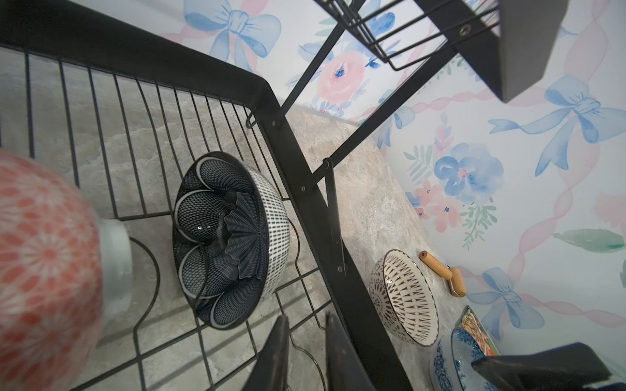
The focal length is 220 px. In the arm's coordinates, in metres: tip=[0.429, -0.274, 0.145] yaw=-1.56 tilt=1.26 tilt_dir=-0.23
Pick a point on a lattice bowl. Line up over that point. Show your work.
Lattice bowl: pixel (231, 223)
Going straight down, the gripper lands at: (215, 357)
Gap right in the image: about -0.023 m (measured in the arm's xy plane; from this camera angle, the point appears right of the landing spot)
Gap up in the image: about 0.085 m
Image right, in the arm's axes = (cos(yaw), sin(yaw)) = (cos(-1.56), sin(-1.56)) = (0.011, -1.000)
Image up, in the arm's axes = (-sin(yaw), cos(yaw)) = (1.000, 0.011)
Move = gap right * image right + gap up * image up = -0.023 * (0.011, -1.000) + 0.085 * (1.000, 0.011) = (0.085, 0.024) m
Target = tip + move = (0.429, -0.274) + (0.085, 0.024) = (0.514, -0.250) m
Distance to move = sqrt(0.085^2 + 0.024^2) = 0.088 m
Lined up before the move (within 0.02 m)? 0.088 >= 0.02, so no
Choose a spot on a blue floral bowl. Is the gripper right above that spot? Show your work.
Blue floral bowl: pixel (453, 368)
Going straight down, the gripper lands at: (215, 357)
Gap right in the image: about 0.289 m
Gap up in the image: about 0.003 m
Image right, in the arm's axes = (cos(yaw), sin(yaw)) = (cos(-1.56), sin(-1.56)) = (0.011, -1.000)
Image up, in the arm's axes = (-sin(yaw), cos(yaw)) = (1.000, 0.011)
Move = gap right * image right + gap up * image up = 0.289 * (0.011, -1.000) + 0.003 * (1.000, 0.011) = (0.006, -0.289) m
Target = tip + move = (0.429, -0.274) + (0.006, -0.289) = (0.435, -0.563) m
Distance to move = sqrt(0.006^2 + (-0.289)^2) = 0.289 m
Lined up (within 0.02 m)? 0.289 >= 0.02, so no
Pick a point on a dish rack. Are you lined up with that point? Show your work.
Dish rack: pixel (55, 30)
Going straight down, the gripper lands at: (215, 357)
Gap right in the image: about -0.193 m
Gap up in the image: about 0.184 m
Image right, in the arm's axes = (cos(yaw), sin(yaw)) = (cos(-1.56), sin(-1.56)) = (0.011, -1.000)
Image up, in the arm's axes = (-sin(yaw), cos(yaw)) = (1.000, 0.011)
Move = gap right * image right + gap up * image up = -0.193 * (0.011, -1.000) + 0.184 * (1.000, 0.011) = (0.182, 0.195) m
Target = tip + move = (0.429, -0.274) + (0.182, 0.195) = (0.611, -0.079) m
Distance to move = sqrt(0.182^2 + 0.195^2) = 0.267 m
Lined up (within 0.02 m)? 0.267 >= 0.02, so no
